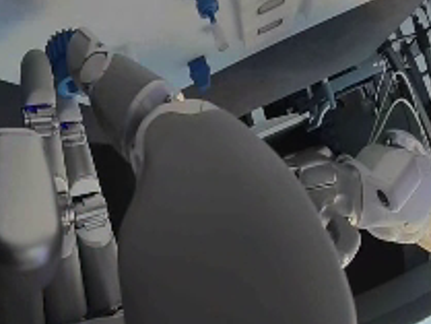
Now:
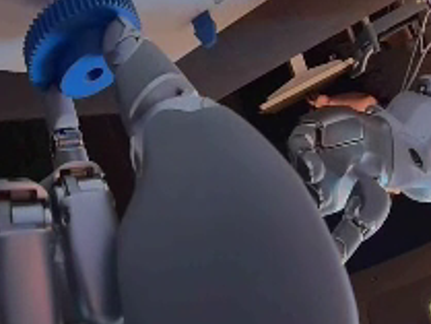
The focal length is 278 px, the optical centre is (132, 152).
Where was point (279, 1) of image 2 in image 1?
[263, 55]
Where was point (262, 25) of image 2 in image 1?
[243, 76]
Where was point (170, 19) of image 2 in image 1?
[169, 59]
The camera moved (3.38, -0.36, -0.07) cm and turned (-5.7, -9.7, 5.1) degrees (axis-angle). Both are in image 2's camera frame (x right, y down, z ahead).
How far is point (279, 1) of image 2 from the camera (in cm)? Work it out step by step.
Match in image 1: (263, 55)
Lens distortion: too large to triangulate
Depth ≈ 26.9 cm
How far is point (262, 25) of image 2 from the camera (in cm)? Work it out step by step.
Match in image 1: (243, 76)
Lens distortion: too large to triangulate
Depth ≈ 32.9 cm
